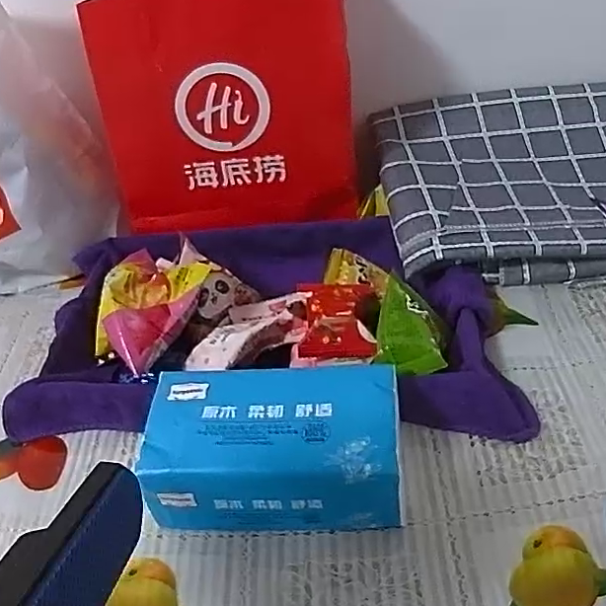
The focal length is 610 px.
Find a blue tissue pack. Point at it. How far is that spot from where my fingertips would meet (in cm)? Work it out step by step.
Where the fingertips would meet: at (381, 469), depth: about 12.9 cm
Blue tissue pack: at (241, 447), depth: about 33.0 cm
Forward = object depth - fingertip depth = 33.0 - 12.9 = 20.1 cm
Right of the fingertips: about -7.7 cm
Down from the fingertips: about 4.6 cm
Total distance = sqrt(forward^2 + right^2 + down^2) = sqrt(20.1^2 + (-7.7)^2 + 4.6^2) = 22.0 cm
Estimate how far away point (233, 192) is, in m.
0.55
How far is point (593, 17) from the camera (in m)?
0.58
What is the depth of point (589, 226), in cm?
51.9
